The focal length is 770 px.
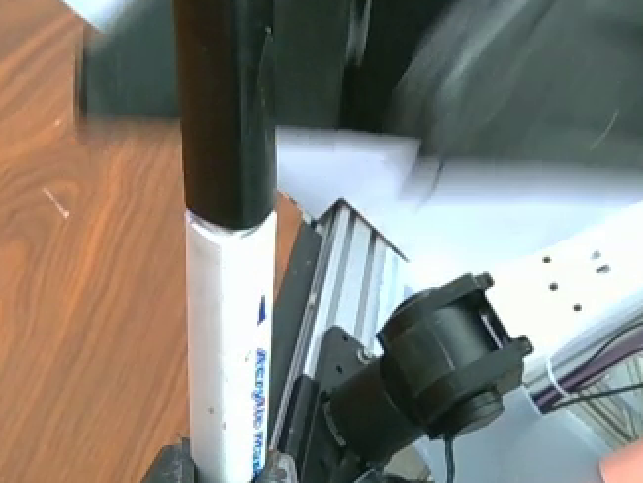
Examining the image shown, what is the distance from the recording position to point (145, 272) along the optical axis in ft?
1.704

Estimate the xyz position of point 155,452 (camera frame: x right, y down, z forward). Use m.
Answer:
(-0.095, 0.120, 0.425)

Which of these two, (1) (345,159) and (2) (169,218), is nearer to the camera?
(2) (169,218)

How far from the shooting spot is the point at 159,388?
45.9cm

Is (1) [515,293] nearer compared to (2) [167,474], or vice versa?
(2) [167,474]

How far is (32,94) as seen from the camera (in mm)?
553

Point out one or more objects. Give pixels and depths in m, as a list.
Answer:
- white-bodied pen (228, 353): 0.113 m
- black pen cap (224, 88): 0.098 m

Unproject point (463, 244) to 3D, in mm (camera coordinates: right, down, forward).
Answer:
(145, 5, 808)

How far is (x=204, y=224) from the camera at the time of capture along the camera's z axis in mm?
99

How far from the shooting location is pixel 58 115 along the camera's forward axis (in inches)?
22.04

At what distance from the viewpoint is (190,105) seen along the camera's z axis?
99mm

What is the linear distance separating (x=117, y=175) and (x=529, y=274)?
0.973ft

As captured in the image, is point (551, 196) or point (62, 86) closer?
point (62, 86)

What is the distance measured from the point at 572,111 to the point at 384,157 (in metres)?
0.665

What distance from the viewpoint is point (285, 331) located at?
1.955 feet

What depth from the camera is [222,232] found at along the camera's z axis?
99mm

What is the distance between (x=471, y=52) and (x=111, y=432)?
0.369 meters

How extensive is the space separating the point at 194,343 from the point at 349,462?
428 mm
